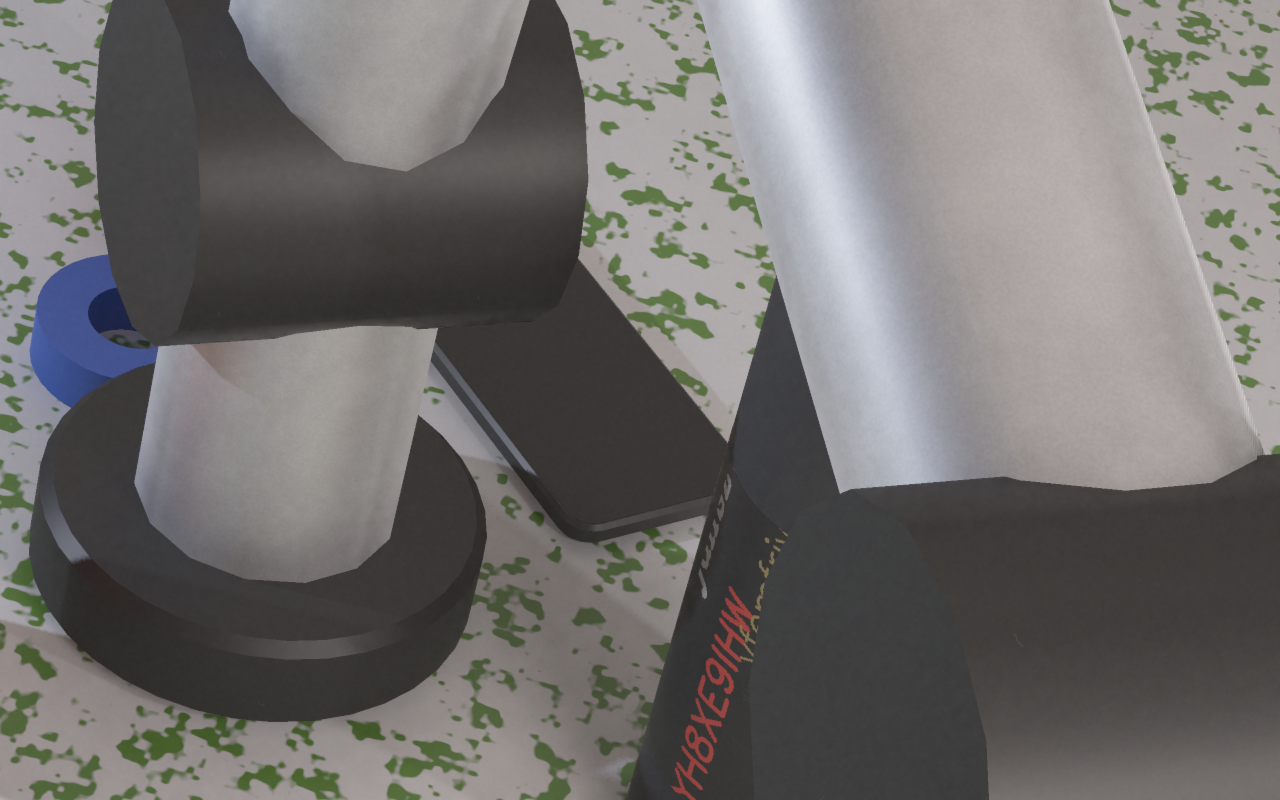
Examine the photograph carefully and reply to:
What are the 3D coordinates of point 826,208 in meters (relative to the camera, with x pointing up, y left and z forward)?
(0.039, -0.038, 0.934)

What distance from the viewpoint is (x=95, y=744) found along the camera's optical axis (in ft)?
4.620

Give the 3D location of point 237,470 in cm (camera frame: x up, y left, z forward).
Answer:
(-2.1, 12.2, 140.1)

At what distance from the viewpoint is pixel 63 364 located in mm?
1515

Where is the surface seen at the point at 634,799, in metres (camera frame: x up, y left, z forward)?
(-0.122, 0.002, 1.415)

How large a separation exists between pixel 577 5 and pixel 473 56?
1.504 feet

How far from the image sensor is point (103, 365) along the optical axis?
151.3 centimetres

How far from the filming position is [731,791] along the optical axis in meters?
1.369

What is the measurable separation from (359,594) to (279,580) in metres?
0.025

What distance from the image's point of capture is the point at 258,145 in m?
1.307

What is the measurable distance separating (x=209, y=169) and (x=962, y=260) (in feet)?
1.426

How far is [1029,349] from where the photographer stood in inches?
35.38

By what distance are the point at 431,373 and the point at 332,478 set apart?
0.573 ft

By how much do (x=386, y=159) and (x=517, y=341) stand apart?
270 mm

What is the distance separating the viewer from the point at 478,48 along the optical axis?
1.300m

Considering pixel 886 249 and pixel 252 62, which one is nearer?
pixel 886 249

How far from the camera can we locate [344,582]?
1434 millimetres

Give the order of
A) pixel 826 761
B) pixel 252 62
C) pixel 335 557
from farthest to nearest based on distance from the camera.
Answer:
pixel 335 557 > pixel 252 62 > pixel 826 761

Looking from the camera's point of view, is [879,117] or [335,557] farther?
[335,557]

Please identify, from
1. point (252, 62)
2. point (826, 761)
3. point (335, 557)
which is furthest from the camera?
point (335, 557)

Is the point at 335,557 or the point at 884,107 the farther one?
the point at 335,557

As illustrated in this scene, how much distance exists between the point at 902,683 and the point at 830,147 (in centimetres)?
12.9

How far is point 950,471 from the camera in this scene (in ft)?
2.936
